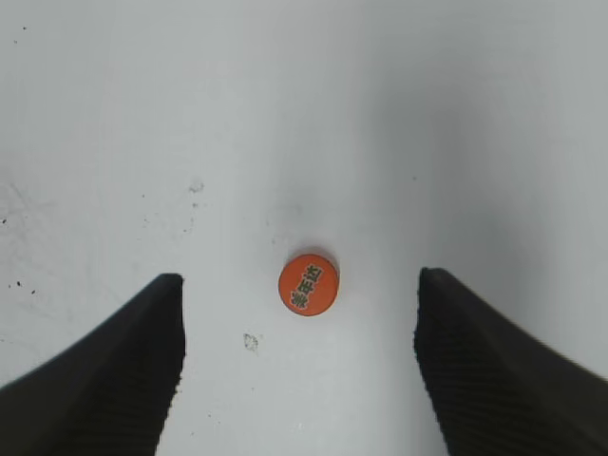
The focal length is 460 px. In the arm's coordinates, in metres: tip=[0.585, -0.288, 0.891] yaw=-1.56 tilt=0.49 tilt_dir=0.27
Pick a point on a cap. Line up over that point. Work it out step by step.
Cap: pixel (308, 283)
Spot straight below the gripper: (327, 274)
Error right in the picture: about -0.009 m
Error up in the picture: about -0.004 m
Picture right, in the arm's axes = (cos(yaw), sin(yaw)) = (cos(-1.56), sin(-1.56)) = (0.011, -1.000)
Picture up, in the arm's axes = (-sin(yaw), cos(yaw)) = (1.000, 0.011)
Move = error right * picture right + error up * picture up = -0.009 * (0.011, -1.000) + (-0.004) * (1.000, 0.011) = (-0.004, 0.009) m
Target = tip + move = (0.585, -0.288) + (-0.004, 0.009) = (0.581, -0.279) m
Distance to move = sqrt((-0.004)^2 + 0.009^2) = 0.010 m
Lined up already (within 0.02 m)? 0.010 < 0.02, so yes
